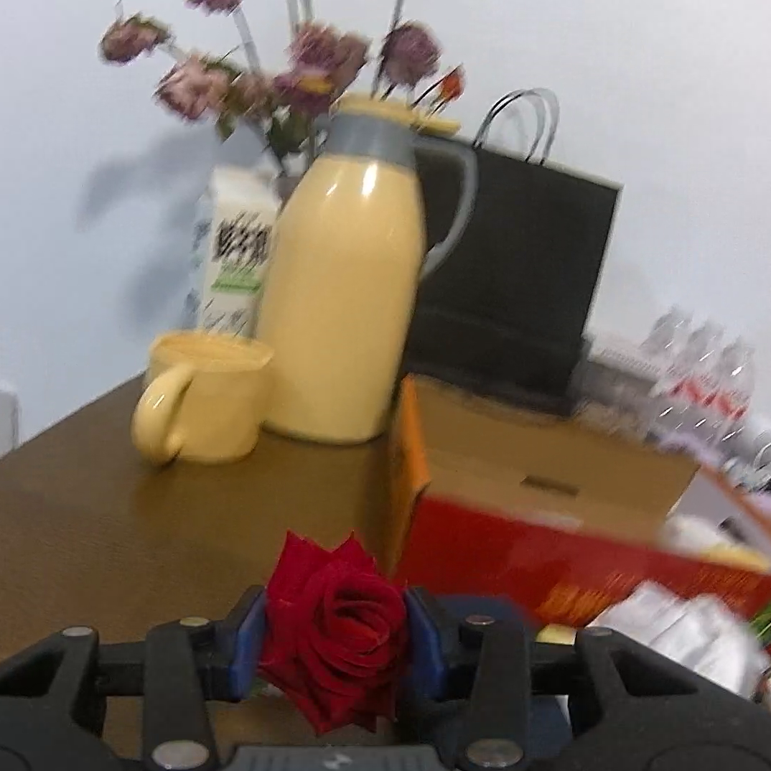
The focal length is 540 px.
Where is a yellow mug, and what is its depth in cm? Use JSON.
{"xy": [204, 400], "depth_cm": 36.9}
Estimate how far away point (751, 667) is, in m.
0.203
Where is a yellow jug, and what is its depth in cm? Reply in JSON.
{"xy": [348, 263], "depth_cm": 41.4}
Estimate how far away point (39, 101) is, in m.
0.599
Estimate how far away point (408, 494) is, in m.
0.274
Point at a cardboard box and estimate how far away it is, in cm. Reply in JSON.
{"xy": [504, 530], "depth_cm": 25.8}
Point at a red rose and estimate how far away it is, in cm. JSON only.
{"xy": [336, 643], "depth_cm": 12.8}
